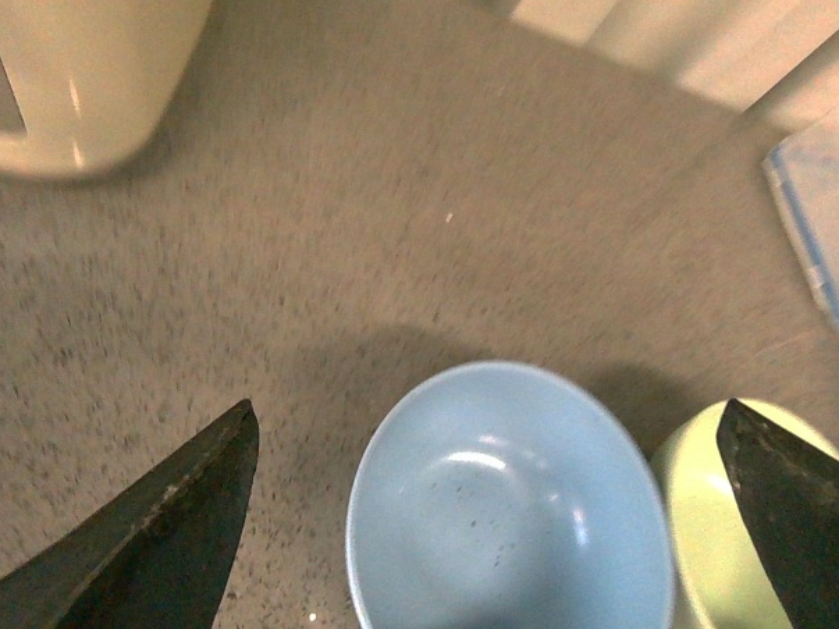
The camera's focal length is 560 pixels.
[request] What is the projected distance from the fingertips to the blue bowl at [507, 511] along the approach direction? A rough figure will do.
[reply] 0.08 m
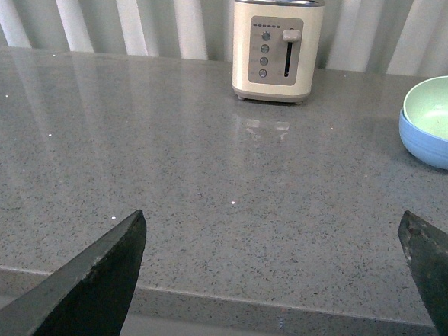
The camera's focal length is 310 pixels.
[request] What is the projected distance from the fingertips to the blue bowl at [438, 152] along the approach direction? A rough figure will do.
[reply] 0.24 m
